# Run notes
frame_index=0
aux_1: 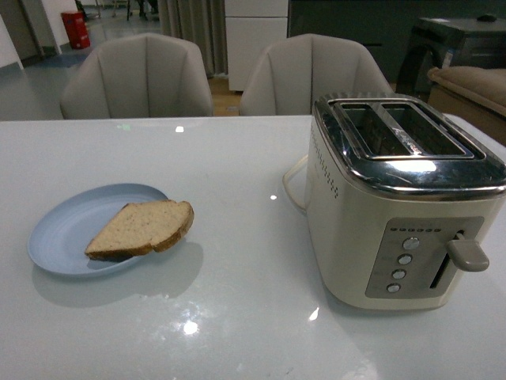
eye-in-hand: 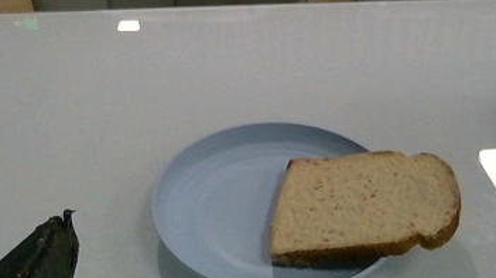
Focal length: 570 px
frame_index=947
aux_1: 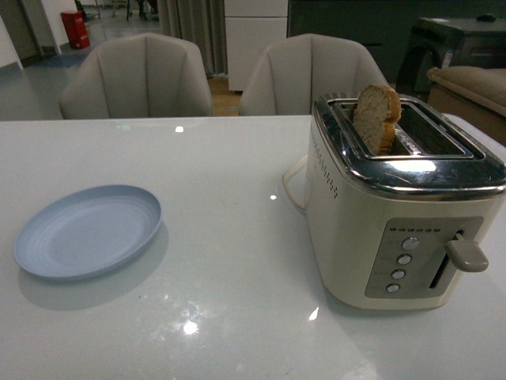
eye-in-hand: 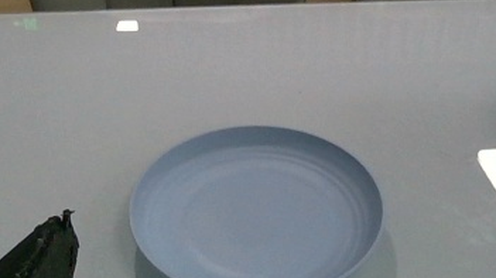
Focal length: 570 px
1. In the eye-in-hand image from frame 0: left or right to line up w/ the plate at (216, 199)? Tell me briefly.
The side of the gripper that the plate at (216, 199) is on is the left.
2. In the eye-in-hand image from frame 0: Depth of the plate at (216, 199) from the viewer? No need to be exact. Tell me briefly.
The plate at (216, 199) is at a depth of 48 cm.
